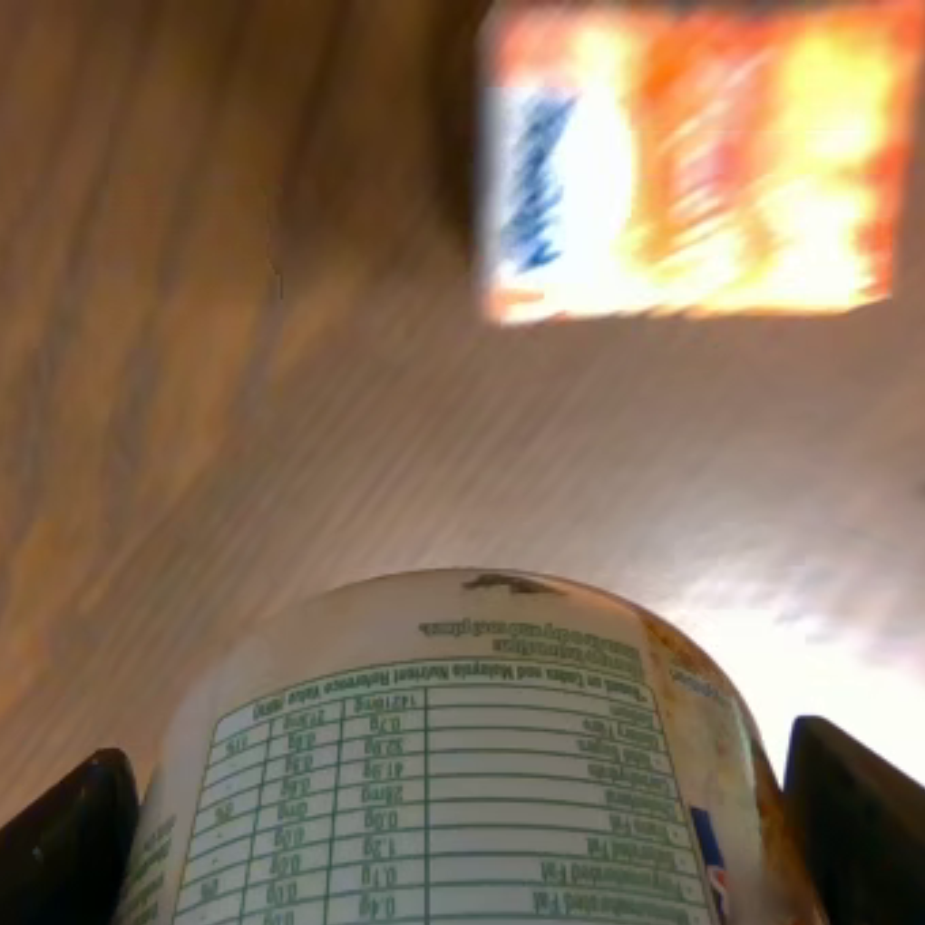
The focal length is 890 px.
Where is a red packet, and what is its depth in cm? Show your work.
Position in the image: (695, 148)
Edges: (481, 166), (903, 160)
Size in pixels = sqrt((903 - 481)**2 + (166 - 160)**2) = 422 px
Physical size ~ 8.8 cm
Depth = focal length * physical size / size in pixels = 890 * 8.8 / 422 = 18.6 cm
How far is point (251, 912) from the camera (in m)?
0.061
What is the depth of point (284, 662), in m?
0.078
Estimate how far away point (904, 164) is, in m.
0.183
